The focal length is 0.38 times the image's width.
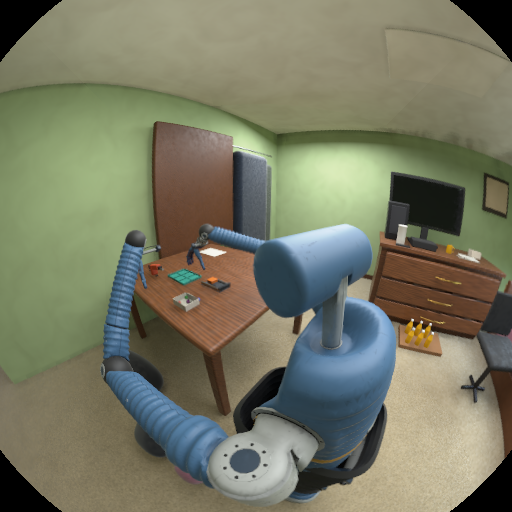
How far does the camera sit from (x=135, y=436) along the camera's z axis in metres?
0.661

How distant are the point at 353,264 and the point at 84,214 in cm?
200.6

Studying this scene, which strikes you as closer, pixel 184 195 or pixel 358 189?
pixel 184 195

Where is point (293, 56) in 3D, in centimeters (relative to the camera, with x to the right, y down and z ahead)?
(31.5, -167.3, 97.9)

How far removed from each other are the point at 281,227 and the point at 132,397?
3935 mm

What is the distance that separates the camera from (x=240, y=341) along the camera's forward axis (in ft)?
6.068

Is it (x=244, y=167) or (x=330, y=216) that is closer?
(x=244, y=167)

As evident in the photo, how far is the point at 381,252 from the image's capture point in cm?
190.5

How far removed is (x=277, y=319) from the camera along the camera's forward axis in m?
2.212

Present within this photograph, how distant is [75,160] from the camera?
1023mm

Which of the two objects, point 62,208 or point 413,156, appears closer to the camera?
point 62,208

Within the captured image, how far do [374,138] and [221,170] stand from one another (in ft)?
8.643

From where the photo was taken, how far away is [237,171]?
8.278ft

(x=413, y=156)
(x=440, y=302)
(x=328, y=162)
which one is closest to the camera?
(x=440, y=302)

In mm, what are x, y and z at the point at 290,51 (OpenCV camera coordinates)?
(279, -1651, 913)

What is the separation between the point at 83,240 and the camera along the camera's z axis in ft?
4.206

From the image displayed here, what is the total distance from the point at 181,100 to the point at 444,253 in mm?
3655

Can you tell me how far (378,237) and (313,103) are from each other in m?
2.404

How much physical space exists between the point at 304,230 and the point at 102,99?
3.812m

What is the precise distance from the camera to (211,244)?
94.63 inches

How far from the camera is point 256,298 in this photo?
3.998 feet

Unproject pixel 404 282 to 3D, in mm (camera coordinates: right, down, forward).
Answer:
(1703, 304, 1750)

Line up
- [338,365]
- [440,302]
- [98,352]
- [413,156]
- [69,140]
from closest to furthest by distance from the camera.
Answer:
1. [338,365]
2. [69,140]
3. [98,352]
4. [440,302]
5. [413,156]
